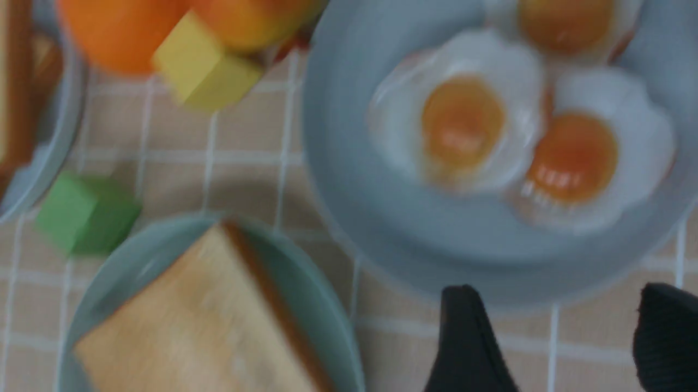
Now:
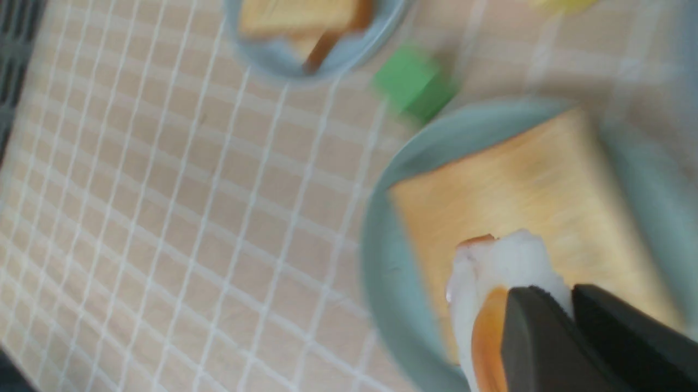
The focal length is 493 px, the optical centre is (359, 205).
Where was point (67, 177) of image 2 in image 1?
out of view
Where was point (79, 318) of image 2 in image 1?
out of view
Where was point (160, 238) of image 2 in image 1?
out of view
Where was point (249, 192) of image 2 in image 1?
out of view
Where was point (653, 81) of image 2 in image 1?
[307, 170]
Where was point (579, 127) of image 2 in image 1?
[238, 234]
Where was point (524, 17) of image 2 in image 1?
[185, 126]
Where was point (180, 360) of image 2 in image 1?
out of view
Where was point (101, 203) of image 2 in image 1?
out of view
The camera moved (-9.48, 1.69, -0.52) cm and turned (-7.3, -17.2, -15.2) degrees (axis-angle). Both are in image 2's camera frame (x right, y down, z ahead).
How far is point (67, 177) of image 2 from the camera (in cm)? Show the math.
Match in image 1: out of view, so can't triangulate
Depth by eye ≈ 60.8 cm
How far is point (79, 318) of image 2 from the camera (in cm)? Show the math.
Match in image 1: out of view, so can't triangulate
Depth by eye ≈ 56.1 cm
